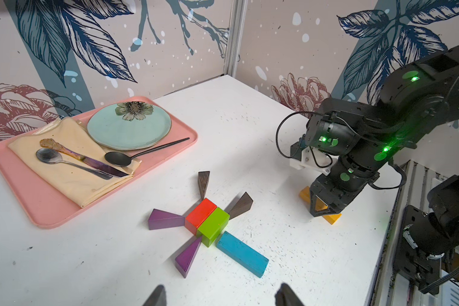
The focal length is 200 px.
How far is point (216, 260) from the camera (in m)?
0.354
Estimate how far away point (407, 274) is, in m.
0.373
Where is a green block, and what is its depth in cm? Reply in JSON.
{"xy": [211, 229], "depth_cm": 35.7}
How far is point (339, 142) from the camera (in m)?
0.303
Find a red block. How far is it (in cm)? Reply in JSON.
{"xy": [201, 212], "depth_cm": 37.5}
